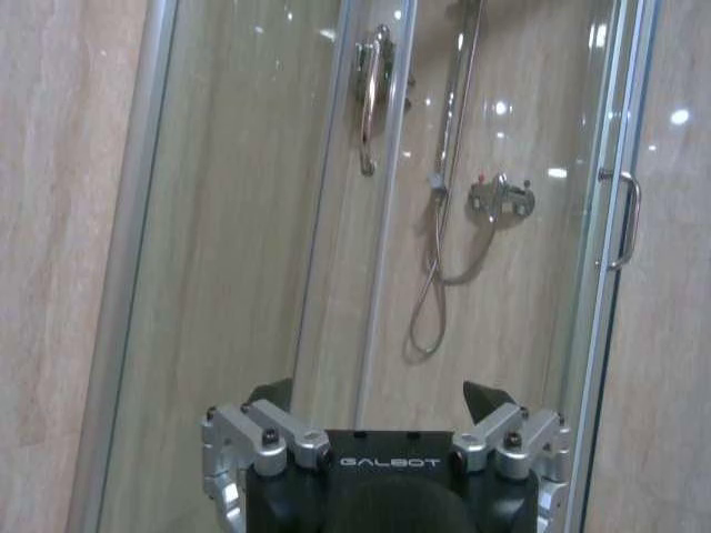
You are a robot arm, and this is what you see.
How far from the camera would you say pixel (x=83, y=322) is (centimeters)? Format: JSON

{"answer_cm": 60.8}

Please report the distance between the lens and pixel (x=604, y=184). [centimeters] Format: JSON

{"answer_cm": 79.3}

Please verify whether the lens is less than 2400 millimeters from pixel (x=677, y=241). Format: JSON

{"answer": true}

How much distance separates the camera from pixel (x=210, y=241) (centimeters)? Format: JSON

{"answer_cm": 80.6}

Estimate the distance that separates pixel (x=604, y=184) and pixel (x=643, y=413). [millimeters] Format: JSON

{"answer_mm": 588}

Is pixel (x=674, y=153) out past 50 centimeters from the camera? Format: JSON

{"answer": true}

